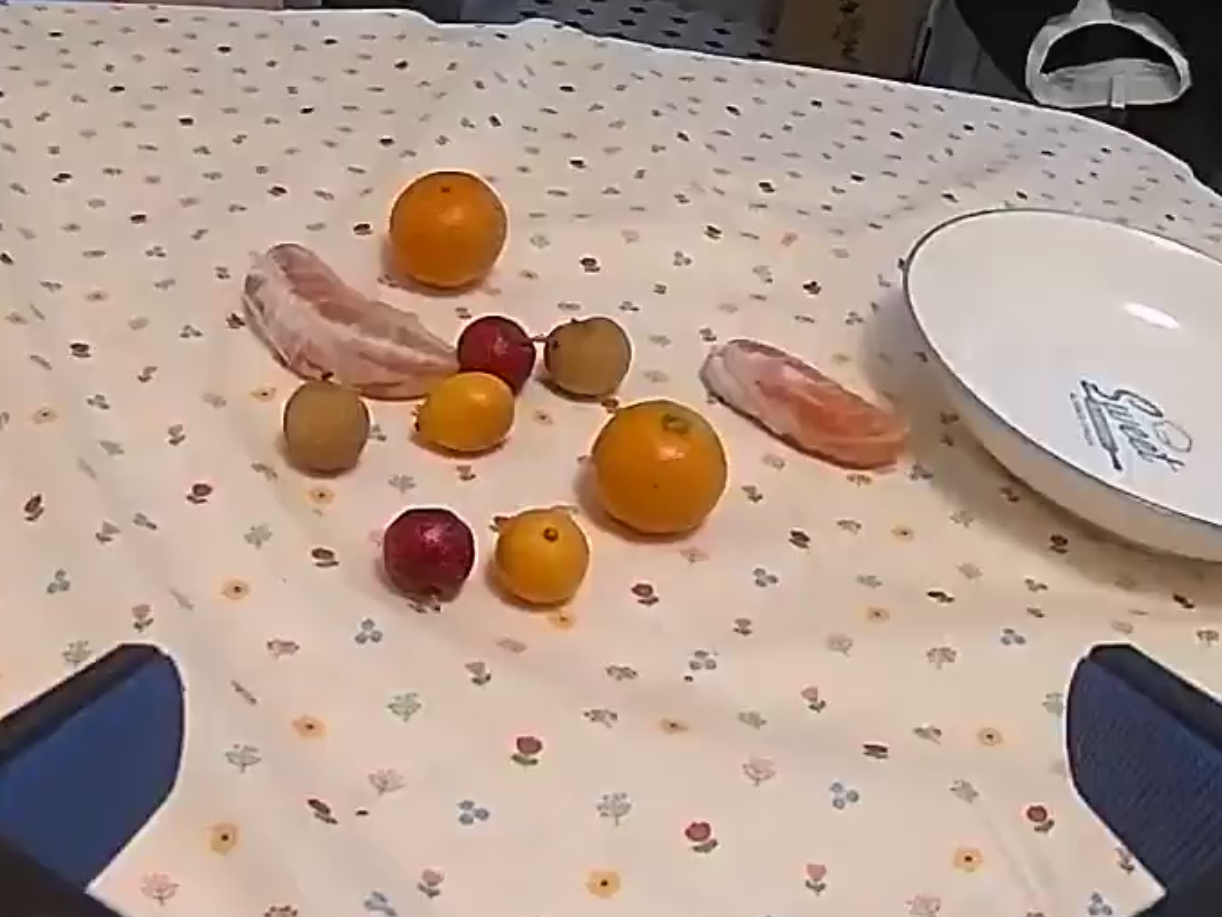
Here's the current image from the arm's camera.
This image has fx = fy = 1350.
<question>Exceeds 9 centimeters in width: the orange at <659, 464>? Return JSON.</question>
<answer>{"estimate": false}</answer>
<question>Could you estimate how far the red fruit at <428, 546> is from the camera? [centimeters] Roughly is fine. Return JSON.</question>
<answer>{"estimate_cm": 35}</answer>
